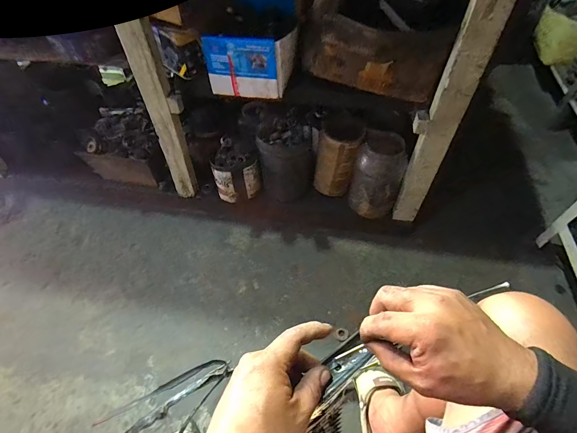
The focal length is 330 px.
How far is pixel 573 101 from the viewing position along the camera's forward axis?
4.439 feet

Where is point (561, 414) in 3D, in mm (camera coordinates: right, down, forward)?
(215, 157, 254)

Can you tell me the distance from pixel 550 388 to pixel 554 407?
14 millimetres

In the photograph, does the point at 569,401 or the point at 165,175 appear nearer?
the point at 569,401

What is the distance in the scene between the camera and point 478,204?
1214mm

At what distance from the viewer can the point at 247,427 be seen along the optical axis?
26.0 cm

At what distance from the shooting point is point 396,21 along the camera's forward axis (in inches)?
31.08

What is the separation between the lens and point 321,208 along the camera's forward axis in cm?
113.8

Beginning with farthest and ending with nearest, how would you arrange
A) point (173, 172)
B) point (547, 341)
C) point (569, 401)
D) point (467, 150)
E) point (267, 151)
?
point (467, 150) > point (173, 172) > point (267, 151) > point (547, 341) > point (569, 401)

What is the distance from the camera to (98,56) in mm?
974

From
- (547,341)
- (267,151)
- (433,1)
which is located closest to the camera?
(547,341)

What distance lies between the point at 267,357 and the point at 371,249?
85.2cm

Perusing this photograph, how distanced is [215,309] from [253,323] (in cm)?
12.8

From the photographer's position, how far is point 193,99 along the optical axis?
1.11 metres

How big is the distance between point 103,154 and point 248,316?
2.363 feet

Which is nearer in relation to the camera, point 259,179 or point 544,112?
point 259,179

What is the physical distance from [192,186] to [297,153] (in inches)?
14.75

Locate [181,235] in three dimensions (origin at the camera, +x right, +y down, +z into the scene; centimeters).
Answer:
(-38.5, 7.1, 117.4)

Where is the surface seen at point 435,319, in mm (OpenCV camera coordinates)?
(124, 88, 277)

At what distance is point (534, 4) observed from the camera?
1.70 m

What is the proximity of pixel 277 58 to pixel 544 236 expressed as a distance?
1000 mm

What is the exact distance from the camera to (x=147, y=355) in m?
0.87

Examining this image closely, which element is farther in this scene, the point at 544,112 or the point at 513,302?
the point at 544,112
